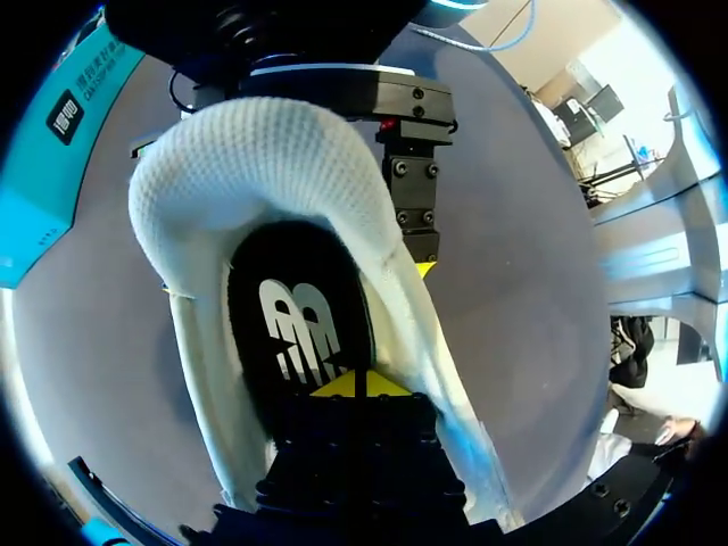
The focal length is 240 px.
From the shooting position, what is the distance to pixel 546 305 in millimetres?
181

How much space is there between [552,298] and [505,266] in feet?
0.256

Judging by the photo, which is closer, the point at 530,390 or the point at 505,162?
the point at 530,390

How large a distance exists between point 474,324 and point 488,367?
3.9cm

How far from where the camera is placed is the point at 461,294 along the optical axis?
16.0 centimetres

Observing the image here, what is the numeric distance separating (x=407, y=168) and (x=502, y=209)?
14.6cm

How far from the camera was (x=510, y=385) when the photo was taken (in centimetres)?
16.1

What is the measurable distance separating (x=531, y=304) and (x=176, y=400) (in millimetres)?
290

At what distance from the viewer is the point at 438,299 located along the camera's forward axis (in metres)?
0.156

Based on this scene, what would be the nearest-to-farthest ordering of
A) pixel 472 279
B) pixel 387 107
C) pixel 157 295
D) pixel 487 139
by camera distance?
pixel 387 107 → pixel 157 295 → pixel 472 279 → pixel 487 139

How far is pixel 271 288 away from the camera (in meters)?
0.093

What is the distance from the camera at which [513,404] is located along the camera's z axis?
16.0 cm

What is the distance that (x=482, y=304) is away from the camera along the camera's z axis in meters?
0.163

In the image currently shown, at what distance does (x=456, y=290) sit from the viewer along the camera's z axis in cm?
16.0

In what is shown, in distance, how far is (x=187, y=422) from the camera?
10.8cm

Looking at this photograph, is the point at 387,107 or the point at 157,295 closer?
the point at 387,107

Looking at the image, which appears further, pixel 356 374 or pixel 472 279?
pixel 472 279

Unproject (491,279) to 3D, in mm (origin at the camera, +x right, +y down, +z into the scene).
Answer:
(101, 1, 168)

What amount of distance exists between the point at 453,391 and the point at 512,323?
143 millimetres

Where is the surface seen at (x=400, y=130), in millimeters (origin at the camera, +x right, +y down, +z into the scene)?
(13, -51, 71)

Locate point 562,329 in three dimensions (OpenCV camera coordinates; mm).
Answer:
(212, 54, 185)

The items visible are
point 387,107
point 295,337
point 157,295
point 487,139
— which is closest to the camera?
point 387,107

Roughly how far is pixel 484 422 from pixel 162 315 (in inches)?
9.86
